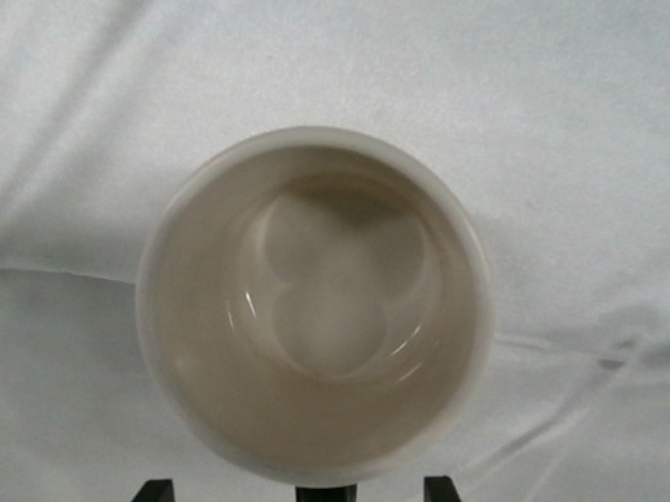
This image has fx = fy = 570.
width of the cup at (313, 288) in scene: 102 mm
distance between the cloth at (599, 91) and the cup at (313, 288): 136 mm
